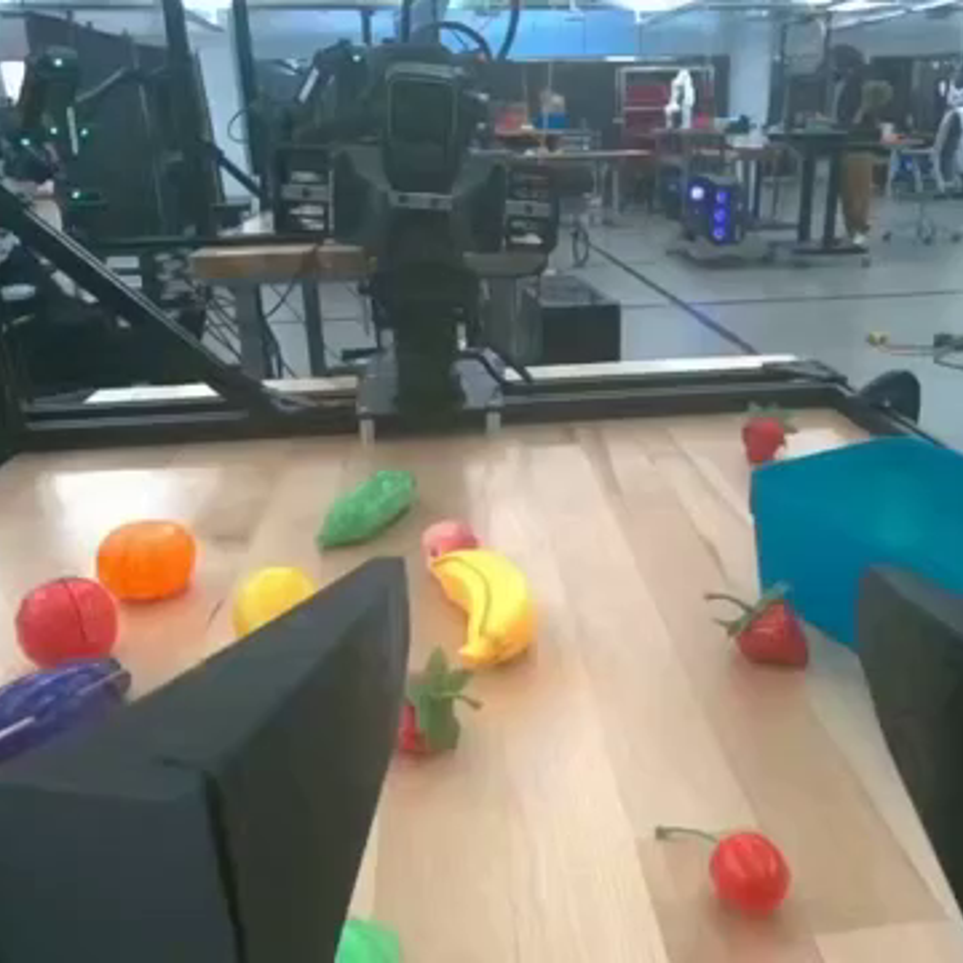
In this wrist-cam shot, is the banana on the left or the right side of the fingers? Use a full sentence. Measured against the claw, the banana lies left.
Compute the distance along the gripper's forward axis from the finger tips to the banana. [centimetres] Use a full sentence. The forward distance from the fingertips along the gripper's pointing direction to the banana is 28.8 cm.
